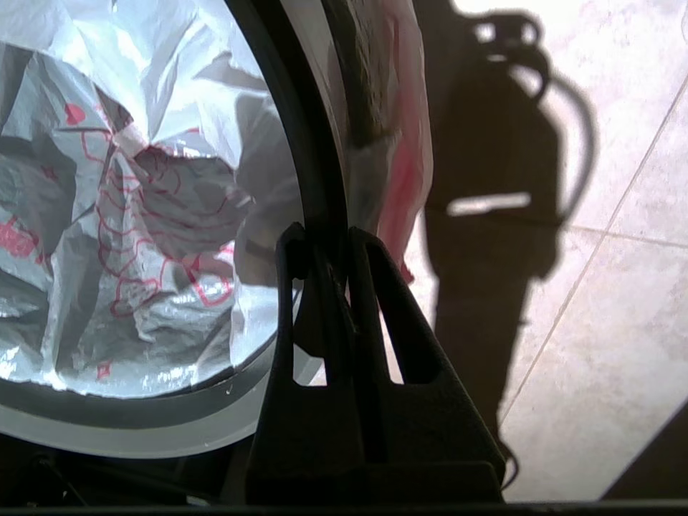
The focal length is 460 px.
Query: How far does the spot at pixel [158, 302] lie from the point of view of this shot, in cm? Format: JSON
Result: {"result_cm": 21.1}
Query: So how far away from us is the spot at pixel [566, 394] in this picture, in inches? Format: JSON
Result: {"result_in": 22.2}
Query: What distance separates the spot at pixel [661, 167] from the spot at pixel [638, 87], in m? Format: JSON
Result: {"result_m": 0.076}
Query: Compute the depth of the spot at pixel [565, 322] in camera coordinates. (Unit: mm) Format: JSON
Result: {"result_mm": 507}
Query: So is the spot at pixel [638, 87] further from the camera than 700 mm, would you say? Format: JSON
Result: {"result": false}
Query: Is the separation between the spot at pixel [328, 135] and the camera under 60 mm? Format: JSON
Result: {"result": false}
